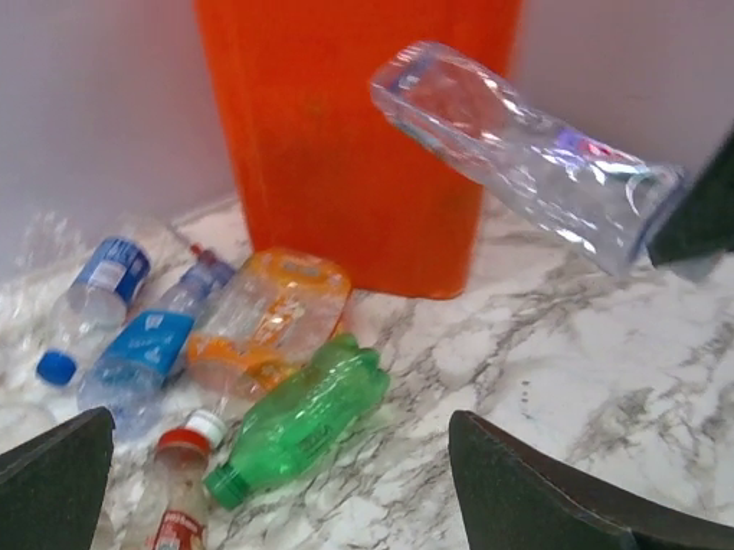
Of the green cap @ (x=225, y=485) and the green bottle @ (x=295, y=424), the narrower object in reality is the green cap.
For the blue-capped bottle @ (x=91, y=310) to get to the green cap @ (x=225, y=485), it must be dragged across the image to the right.
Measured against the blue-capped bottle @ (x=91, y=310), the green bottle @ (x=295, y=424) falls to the right in the image.
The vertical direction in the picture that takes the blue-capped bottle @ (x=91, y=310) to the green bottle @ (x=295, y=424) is down.
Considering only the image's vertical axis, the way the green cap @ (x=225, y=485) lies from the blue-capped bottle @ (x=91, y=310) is down.
